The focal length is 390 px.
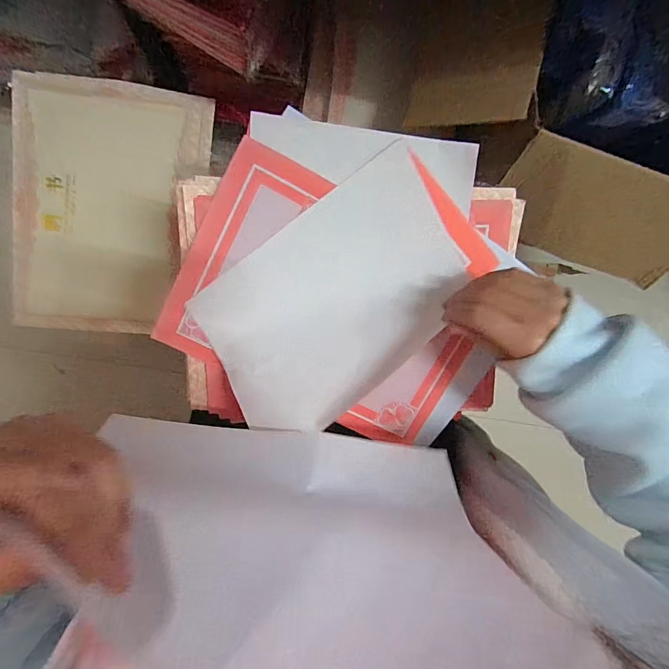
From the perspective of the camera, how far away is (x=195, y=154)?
558 millimetres

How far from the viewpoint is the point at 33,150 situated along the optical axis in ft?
1.745

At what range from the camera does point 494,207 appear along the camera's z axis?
1.162 feet

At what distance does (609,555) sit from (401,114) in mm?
599

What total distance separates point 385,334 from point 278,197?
15.5cm

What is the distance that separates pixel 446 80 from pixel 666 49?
25.0 centimetres

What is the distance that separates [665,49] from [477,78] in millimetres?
207

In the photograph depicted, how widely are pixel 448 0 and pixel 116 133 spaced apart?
47.5cm

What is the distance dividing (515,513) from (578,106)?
460mm

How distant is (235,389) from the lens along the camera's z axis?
34.9 cm

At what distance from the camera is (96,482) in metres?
0.175

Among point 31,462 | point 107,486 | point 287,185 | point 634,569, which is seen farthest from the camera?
point 287,185

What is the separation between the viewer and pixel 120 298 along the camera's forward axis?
22.69 inches

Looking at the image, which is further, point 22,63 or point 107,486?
point 22,63

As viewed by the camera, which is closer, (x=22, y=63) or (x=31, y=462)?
(x=31, y=462)

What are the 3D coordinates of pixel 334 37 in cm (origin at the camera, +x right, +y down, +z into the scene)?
(0.0, -44.1, 58.2)

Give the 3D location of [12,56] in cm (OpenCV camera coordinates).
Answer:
(-47.5, -40.9, 57.7)

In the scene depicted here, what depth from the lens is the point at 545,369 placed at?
0.287 metres

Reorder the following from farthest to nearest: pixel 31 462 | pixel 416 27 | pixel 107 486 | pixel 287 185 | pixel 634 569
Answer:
pixel 416 27 > pixel 287 185 > pixel 634 569 > pixel 107 486 > pixel 31 462

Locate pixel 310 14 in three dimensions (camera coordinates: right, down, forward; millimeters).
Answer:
(-36, -467, 571)

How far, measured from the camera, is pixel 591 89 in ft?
1.346

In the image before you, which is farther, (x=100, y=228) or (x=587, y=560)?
(x=100, y=228)

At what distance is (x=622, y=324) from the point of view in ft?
0.925
